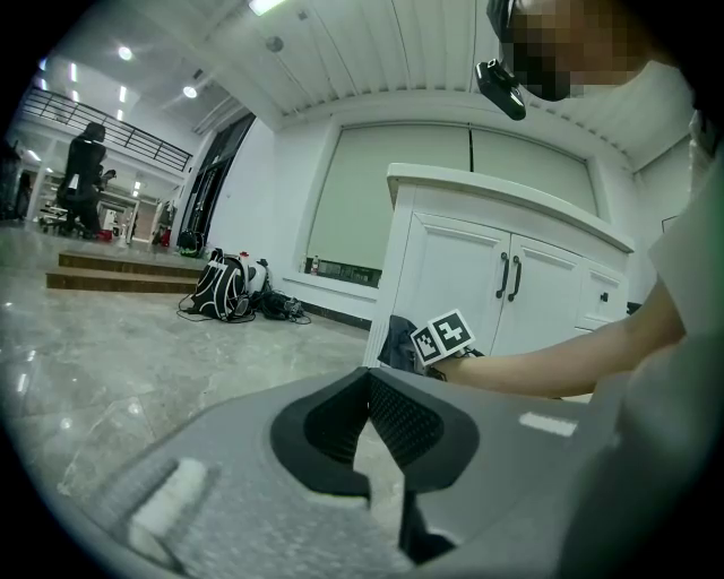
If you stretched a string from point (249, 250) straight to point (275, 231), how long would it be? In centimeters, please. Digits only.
50.4

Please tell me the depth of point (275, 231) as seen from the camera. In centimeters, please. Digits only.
186.0

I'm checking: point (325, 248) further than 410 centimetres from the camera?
No

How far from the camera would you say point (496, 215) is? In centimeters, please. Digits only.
37.6

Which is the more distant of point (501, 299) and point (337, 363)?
point (337, 363)

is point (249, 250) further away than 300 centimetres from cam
No

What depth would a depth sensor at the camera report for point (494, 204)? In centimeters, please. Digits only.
37.5

